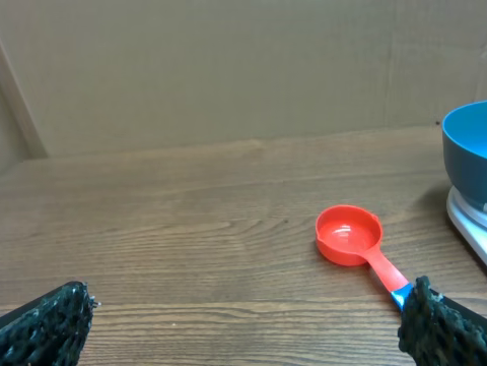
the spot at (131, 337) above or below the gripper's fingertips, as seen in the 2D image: below
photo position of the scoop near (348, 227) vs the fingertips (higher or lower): higher
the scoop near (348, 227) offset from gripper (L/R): 0.102 meters to the right
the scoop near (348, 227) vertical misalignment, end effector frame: 0.121 meters down
